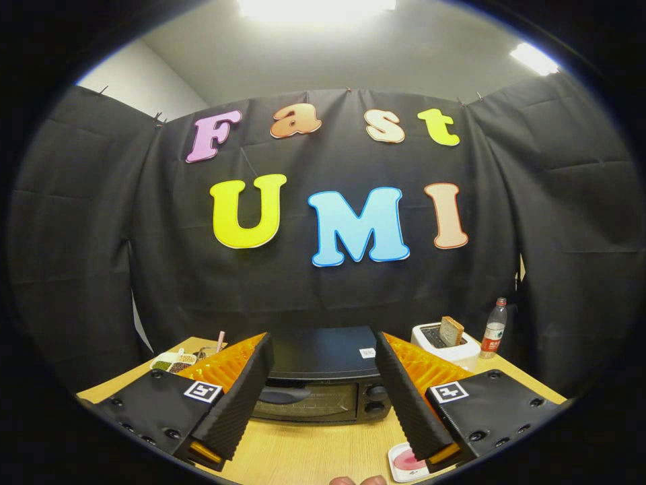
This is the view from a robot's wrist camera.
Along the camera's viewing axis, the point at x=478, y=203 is 75.4 cm out.
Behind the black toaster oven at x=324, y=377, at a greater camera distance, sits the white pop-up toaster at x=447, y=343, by 10.4 cm.
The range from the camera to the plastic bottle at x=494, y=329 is 44.3 cm.
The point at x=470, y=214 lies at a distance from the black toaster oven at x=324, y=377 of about 88.3 cm.
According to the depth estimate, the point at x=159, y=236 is 74.7 cm from the camera.
